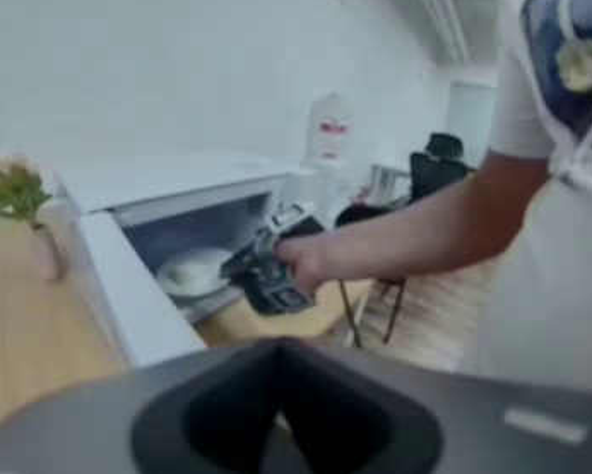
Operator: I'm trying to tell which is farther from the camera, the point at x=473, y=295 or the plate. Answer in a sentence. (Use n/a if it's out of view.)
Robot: Between the point at x=473, y=295 and the plate, the more distant from the lens is the point at x=473, y=295.
